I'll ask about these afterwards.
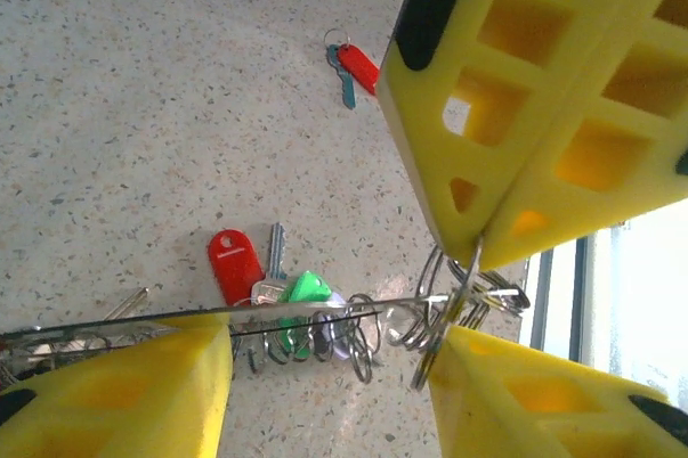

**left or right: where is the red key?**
left

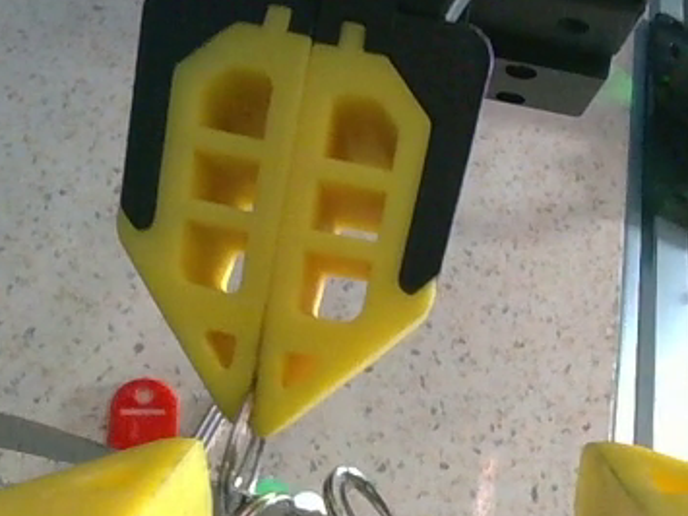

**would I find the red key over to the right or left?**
left

